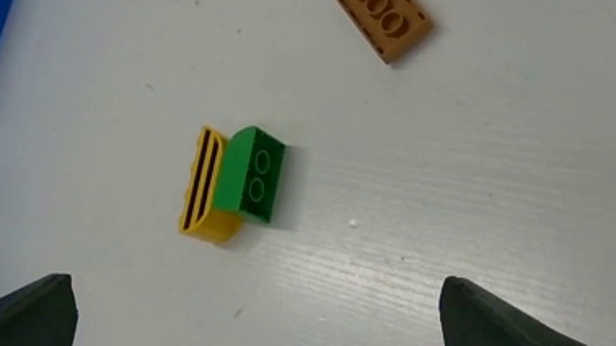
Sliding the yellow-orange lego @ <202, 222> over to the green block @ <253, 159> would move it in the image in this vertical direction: up.
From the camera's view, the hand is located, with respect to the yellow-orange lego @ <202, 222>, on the right.
